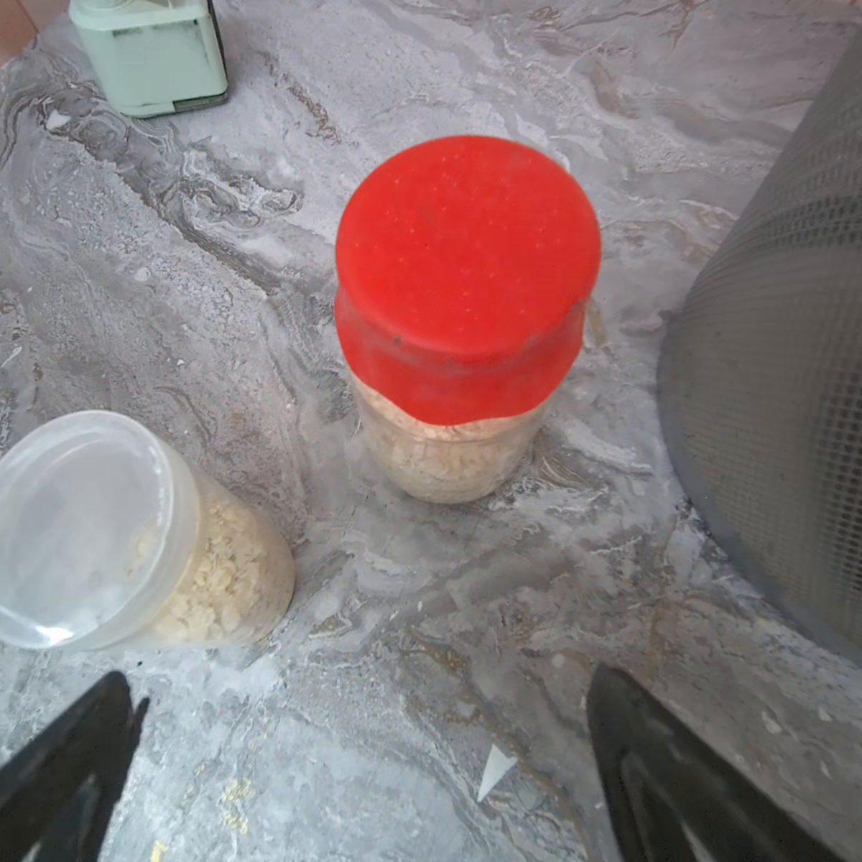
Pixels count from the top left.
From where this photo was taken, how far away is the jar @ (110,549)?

114 mm.

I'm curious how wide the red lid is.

61 mm.

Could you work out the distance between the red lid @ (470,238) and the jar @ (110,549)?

111 mm.

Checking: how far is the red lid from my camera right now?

118 mm.

